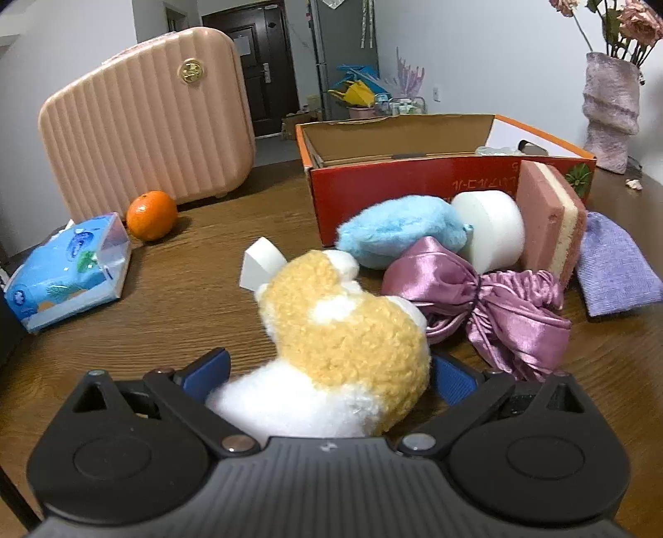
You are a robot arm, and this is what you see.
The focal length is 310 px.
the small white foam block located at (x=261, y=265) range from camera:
20.3 centimetres
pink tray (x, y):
no pink tray in this image
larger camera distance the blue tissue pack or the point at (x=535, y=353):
the blue tissue pack
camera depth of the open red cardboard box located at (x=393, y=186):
23.2 centimetres
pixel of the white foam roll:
(x=492, y=232)
